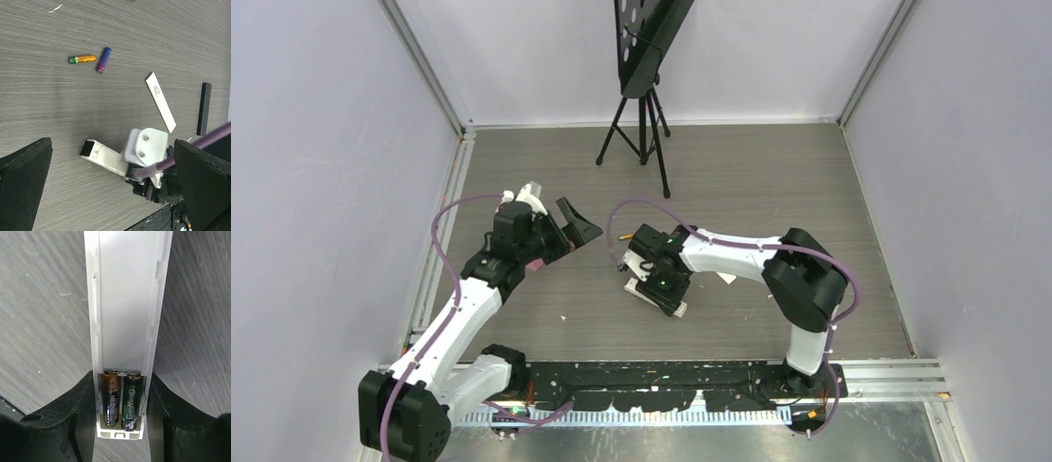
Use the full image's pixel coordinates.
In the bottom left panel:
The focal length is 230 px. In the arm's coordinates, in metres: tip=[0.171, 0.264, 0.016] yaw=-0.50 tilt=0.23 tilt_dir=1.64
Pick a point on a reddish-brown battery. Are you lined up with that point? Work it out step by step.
Reddish-brown battery: pixel (111, 401)
Going straight down, the gripper lands at: (122, 373)
Offset right in the picture ~ -0.001 m
Offset up in the picture ~ 0.008 m (measured in the arm's xy plane; from this camera angle, the point appears below the landing spot)
Picture right, in the arm's axes = (cos(yaw), sin(yaw)) = (cos(-0.50), sin(-0.50)) = (0.878, -0.479)
Picture up, in the arm's axes = (-sin(yaw), cos(yaw)) = (0.479, 0.878)
Move = offset right * picture right + offset up * picture up = -0.001 * (0.878, -0.479) + 0.008 * (0.479, 0.878) = (0.003, 0.008) m
Goal = tip + move = (0.171, 0.264) + (0.003, 0.008) = (0.174, 0.272) m
Length of the move = sqrt(0.003**2 + 0.008**2) = 0.009 m
Lined up (within 0.02 m)? 0.009 < 0.02, so yes
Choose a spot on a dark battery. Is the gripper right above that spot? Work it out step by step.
Dark battery: pixel (131, 401)
Going straight down, the gripper lands at: (122, 373)
Offset right in the picture ~ 0.009 m
Offset up in the picture ~ 0.010 m (measured in the arm's xy plane; from this camera angle, the point appears below the landing spot)
Picture right, in the arm's axes = (cos(yaw), sin(yaw)) = (cos(-0.50), sin(-0.50)) = (0.878, -0.479)
Picture up, in the arm's axes = (-sin(yaw), cos(yaw)) = (0.479, 0.878)
Move = offset right * picture right + offset up * picture up = 0.009 * (0.878, -0.479) + 0.010 * (0.479, 0.878) = (0.013, 0.004) m
Goal = tip + move = (0.171, 0.264) + (0.013, 0.004) = (0.184, 0.268) m
Length of the move = sqrt(0.013**2 + 0.004**2) = 0.014 m
Lined up (within 0.02 m)? 0.014 < 0.02, so yes
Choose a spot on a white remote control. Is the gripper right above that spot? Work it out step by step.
White remote control: pixel (126, 300)
Going straight down, the gripper lands at: (122, 373)
Offset right in the picture ~ 0.006 m
Offset up in the picture ~ 0.065 m
Picture right, in the arm's axes = (cos(yaw), sin(yaw)) = (cos(-0.50), sin(-0.50)) = (0.878, -0.479)
Picture up, in the arm's axes = (-sin(yaw), cos(yaw)) = (0.479, 0.878)
Move = offset right * picture right + offset up * picture up = 0.006 * (0.878, -0.479) + 0.065 * (0.479, 0.878) = (0.036, 0.054) m
Goal = tip + move = (0.171, 0.264) + (0.036, 0.054) = (0.207, 0.318) m
Length of the move = sqrt(0.036**2 + 0.054**2) = 0.065 m
Lined up (within 0.02 m)? 0.065 >= 0.02, so no
